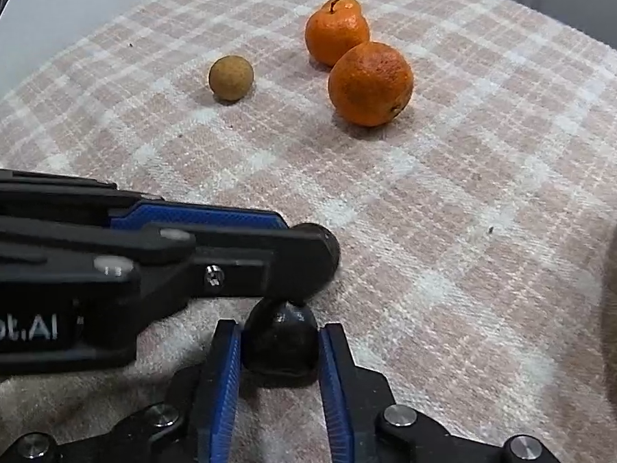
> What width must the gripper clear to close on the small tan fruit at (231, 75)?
Around 25 millimetres.
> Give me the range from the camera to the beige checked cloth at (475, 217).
Around 153 millimetres.
